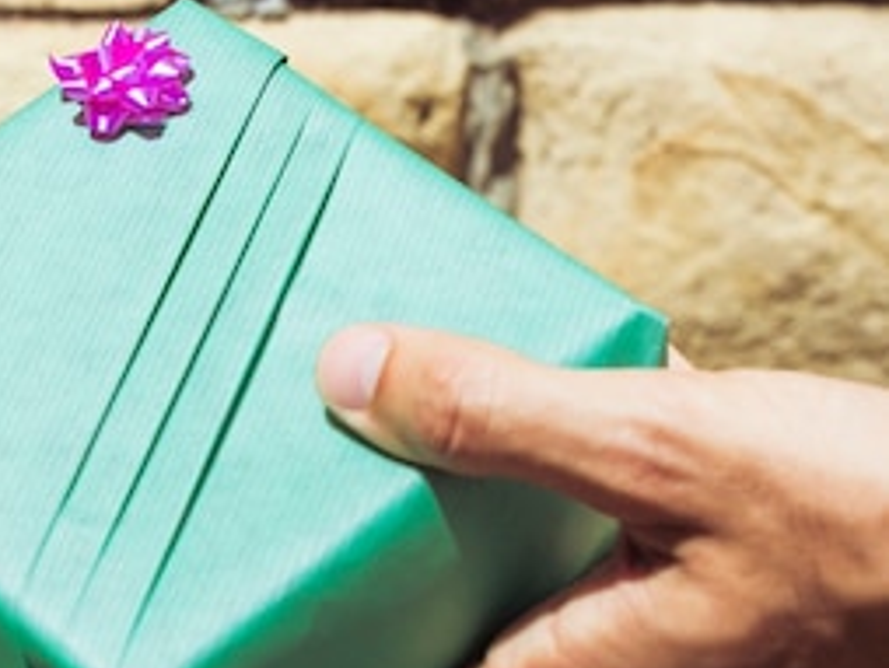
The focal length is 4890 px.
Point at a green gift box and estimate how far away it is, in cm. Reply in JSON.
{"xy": [159, 449], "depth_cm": 96.9}
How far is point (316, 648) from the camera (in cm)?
96.7
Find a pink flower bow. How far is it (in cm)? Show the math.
Location: (127, 82)
Edge pixels: (61, 89), (194, 71)
Span in the image = √((194 - 61)² + (89 - 71)²) = 134 px
Physical span ≈ 2.8 cm
Depth = focal length × physical span / span in the image = 4890 × 2.8 / 134 = 102.2 cm
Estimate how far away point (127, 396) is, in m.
0.974
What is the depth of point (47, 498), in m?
0.961
